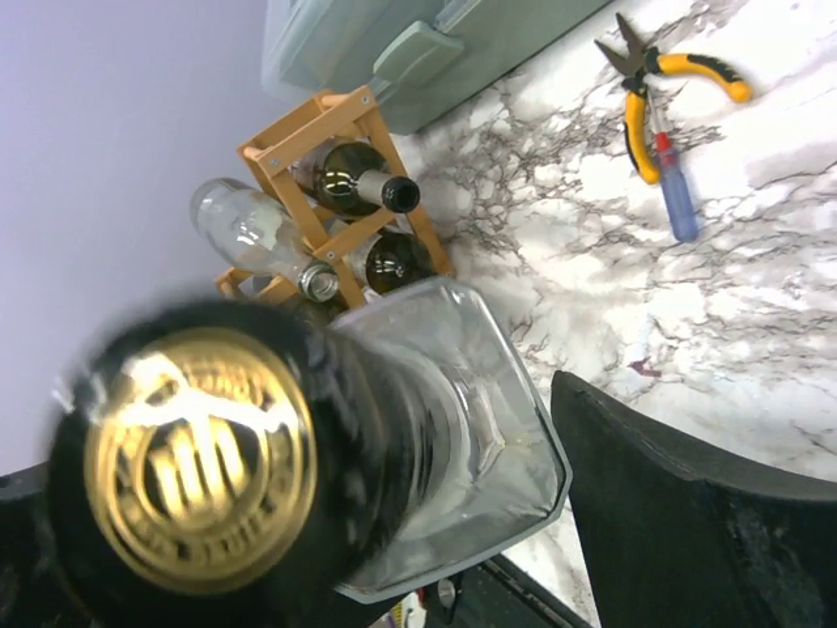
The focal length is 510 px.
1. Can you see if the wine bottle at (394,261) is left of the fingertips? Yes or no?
yes
